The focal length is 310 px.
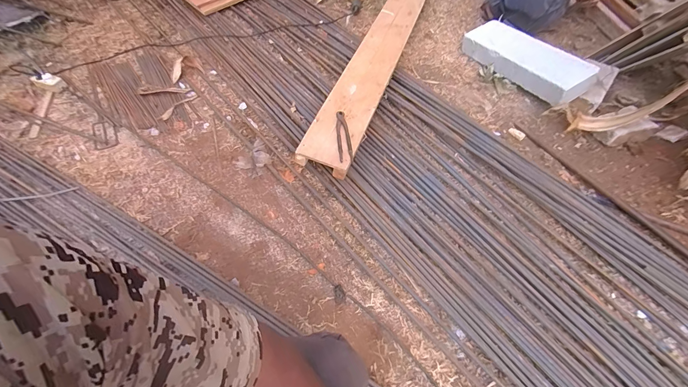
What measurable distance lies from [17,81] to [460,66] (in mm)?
2024

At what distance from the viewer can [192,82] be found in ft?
4.438

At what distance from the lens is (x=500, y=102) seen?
1.454 metres

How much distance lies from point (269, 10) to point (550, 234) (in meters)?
1.769

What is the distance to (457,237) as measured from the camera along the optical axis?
3.334ft

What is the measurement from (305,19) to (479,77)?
988 mm

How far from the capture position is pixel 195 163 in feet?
3.701

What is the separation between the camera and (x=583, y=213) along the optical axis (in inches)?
41.91

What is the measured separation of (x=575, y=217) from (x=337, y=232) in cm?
83.3

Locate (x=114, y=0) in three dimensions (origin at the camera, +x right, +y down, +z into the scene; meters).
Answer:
(-1.326, -1.116, 1.759)

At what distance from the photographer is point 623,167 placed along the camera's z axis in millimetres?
1217

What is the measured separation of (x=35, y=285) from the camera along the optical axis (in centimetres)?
14.0

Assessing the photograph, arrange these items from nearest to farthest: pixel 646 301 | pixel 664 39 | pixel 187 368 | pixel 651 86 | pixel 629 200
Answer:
1. pixel 187 368
2. pixel 646 301
3. pixel 629 200
4. pixel 664 39
5. pixel 651 86

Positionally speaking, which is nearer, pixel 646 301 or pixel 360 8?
pixel 646 301

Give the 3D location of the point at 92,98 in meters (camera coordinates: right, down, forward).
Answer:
(-1.056, -0.402, 1.283)

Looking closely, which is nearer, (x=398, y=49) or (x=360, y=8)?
(x=398, y=49)

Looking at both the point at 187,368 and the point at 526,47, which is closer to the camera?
the point at 187,368

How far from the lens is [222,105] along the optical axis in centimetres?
129.0

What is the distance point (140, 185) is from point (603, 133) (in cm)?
181.1

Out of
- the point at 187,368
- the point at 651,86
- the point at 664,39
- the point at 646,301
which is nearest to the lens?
the point at 187,368

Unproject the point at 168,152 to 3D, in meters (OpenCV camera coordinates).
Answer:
(-0.662, -0.155, 1.154)

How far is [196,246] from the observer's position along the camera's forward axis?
94.9 centimetres

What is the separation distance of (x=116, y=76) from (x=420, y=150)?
139.4 cm
